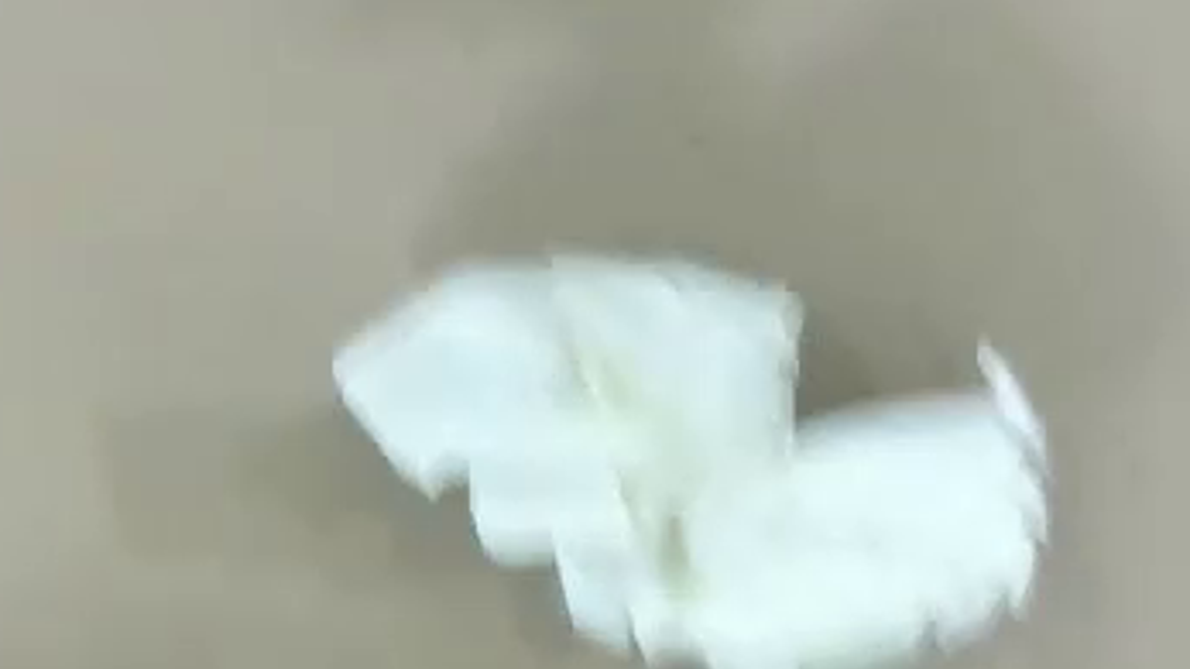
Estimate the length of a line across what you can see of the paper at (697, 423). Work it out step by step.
Actual span ≈ 5.8 cm
Endpoints: (632, 650), (740, 278)
Span in the image = √((740 − 632)² + (650 − 278)²) = 387 px
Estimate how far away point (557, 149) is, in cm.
18.5
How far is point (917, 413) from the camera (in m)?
0.195
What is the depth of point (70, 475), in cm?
21.2
